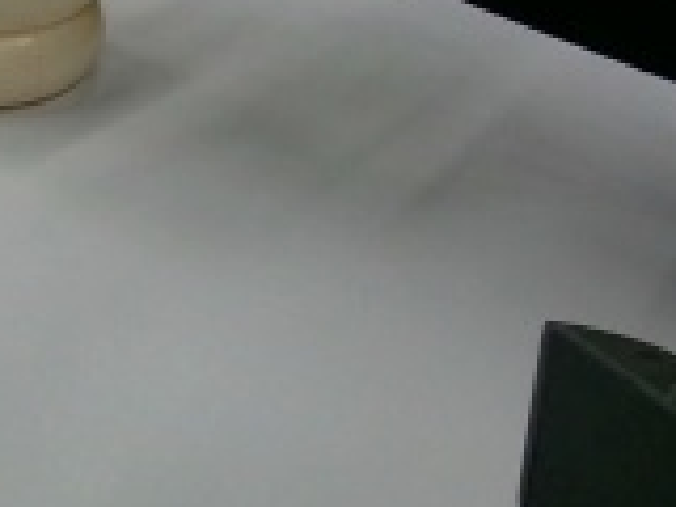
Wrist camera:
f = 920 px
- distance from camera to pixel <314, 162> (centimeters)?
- 36cm
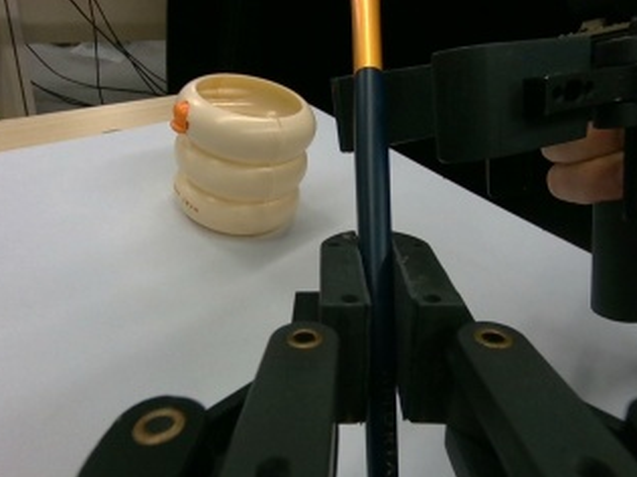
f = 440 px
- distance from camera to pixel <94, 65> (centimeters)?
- 163cm
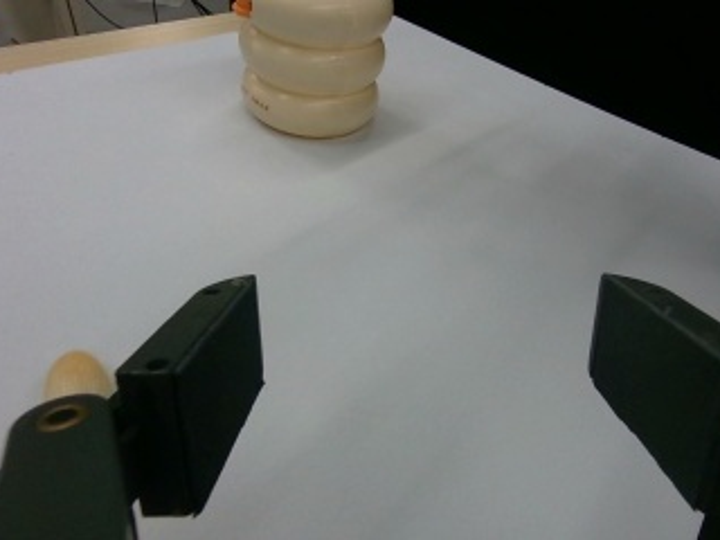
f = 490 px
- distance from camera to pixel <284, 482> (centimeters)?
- 18cm
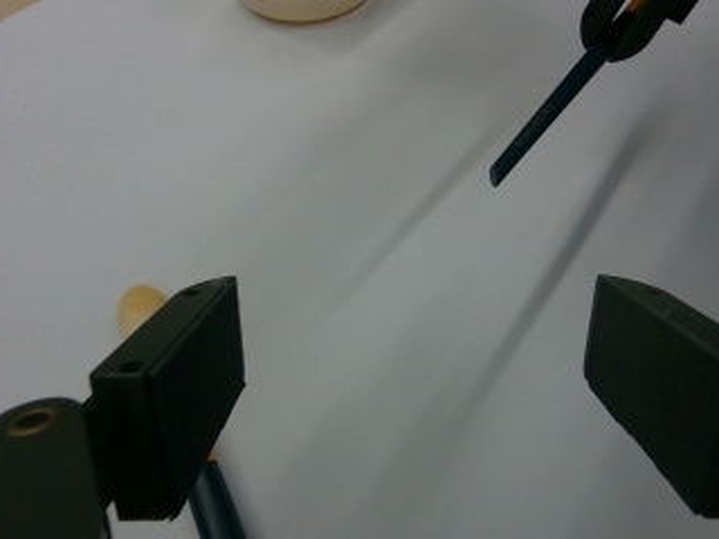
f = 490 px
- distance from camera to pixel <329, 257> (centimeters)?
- 22cm
